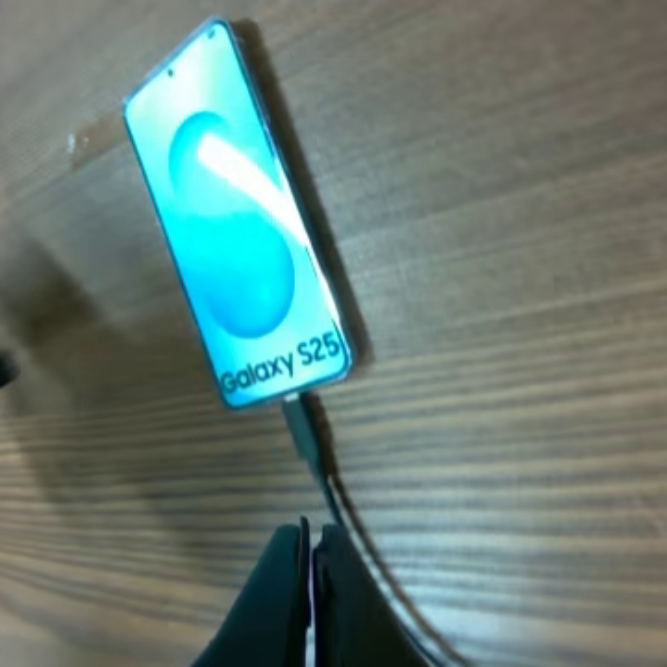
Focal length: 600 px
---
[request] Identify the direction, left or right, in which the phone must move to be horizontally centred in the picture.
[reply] right
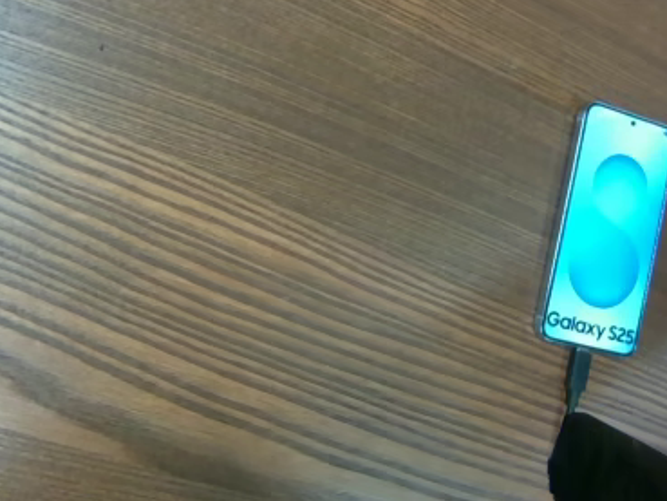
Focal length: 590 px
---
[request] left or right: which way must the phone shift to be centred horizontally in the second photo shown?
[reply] left
